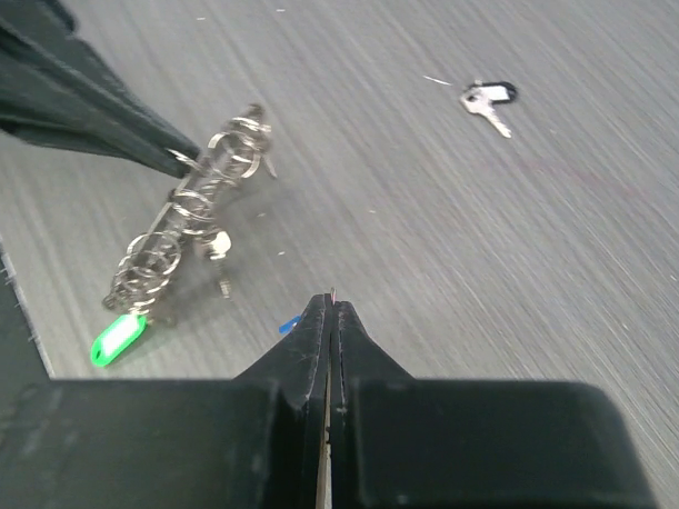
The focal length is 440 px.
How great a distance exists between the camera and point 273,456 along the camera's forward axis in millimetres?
44

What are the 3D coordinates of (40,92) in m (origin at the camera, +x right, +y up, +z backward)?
(-0.101, 0.055, -0.146)

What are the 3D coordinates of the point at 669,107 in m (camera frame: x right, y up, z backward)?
(0.307, 0.137, -0.403)

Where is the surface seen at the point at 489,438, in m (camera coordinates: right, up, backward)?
(0.011, -0.013, -0.031)

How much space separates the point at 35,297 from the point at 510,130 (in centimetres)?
39.3

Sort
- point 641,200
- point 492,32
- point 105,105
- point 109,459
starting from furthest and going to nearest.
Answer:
point 492,32 > point 641,200 > point 105,105 > point 109,459

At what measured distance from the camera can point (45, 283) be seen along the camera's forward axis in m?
0.30

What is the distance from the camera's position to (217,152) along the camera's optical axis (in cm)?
20.4

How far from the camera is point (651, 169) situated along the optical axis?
0.38 meters

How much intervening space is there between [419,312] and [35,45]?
0.855ft

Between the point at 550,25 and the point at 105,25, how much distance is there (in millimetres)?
417

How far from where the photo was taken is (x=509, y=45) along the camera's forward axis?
412mm

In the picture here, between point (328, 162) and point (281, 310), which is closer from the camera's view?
point (281, 310)

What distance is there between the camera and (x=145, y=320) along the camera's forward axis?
29.3cm

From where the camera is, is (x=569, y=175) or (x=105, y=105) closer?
(x=105, y=105)

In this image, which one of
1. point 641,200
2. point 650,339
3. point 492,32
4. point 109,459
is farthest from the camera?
point 492,32

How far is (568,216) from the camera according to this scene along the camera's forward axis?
13.96 inches

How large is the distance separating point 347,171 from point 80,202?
20.3cm

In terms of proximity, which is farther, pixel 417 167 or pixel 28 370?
pixel 417 167

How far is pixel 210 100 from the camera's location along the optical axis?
0.36 metres

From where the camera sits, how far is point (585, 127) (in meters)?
0.39

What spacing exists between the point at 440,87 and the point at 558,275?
0.19m

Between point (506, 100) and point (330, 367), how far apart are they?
1.222 ft
